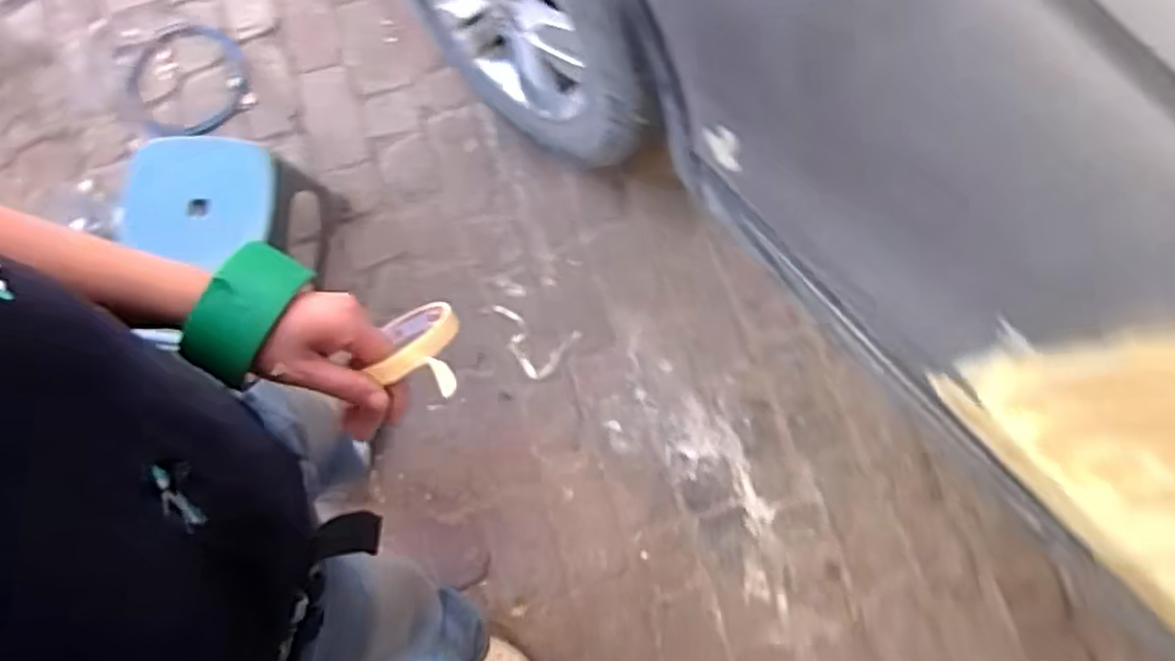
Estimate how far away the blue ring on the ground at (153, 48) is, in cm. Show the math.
Edges: (123, 79), (249, 78)
True size ≈ 26.1 cm
Apparent size = sqrt((249 - 123)^2 + (79 - 78)^2) = 126 px
Focal length ≈ 770 px
Distance from the camera = focal length * true size / apparent size = 770 * 26.1 / 126 = 159.5 cm
